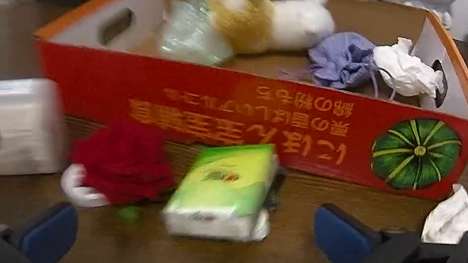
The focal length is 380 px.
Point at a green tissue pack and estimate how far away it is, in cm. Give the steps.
Pixel: (222, 193)
Opposite edges: (177, 186), (269, 194)
Span in the image = √((269 − 177)² + (194 − 186)²) = 92 px
Physical span ≈ 5.2 cm
Distance from the camera = focal length × physical span ÷ span in the image = 380 × 5.2 ÷ 92 = 21.5 cm
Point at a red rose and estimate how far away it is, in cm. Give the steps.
Pixel: (123, 162)
Opposite edges: (84, 175), (167, 151)
Span in the image = √((167 − 84)² + (175 − 151)²) = 86 px
Physical span ≈ 5.2 cm
Distance from the camera = focal length × physical span ÷ span in the image = 380 × 5.2 ÷ 86 = 23.0 cm
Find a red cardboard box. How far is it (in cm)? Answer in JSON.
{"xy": [247, 116], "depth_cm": 24.2}
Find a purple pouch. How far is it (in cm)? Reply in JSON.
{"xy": [342, 59], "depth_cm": 30.5}
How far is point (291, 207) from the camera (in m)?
0.229
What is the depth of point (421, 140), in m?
0.202
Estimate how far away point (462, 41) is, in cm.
47.3
